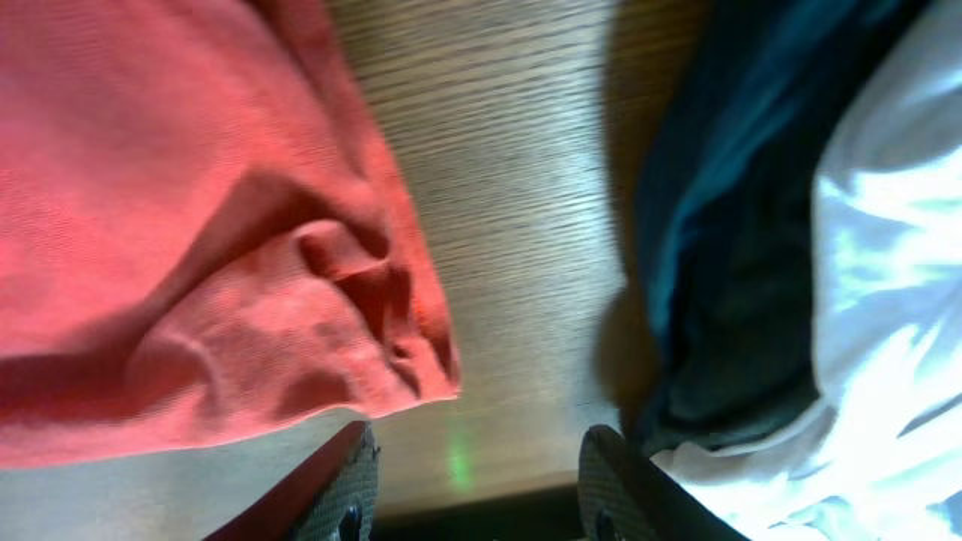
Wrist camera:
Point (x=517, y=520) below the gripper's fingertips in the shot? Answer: Yes
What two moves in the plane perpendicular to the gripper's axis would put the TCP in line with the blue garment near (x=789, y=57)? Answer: Right 5.7 cm, up 7.0 cm
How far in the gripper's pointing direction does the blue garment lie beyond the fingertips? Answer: Around 2.4 cm
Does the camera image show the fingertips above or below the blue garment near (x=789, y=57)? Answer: Below
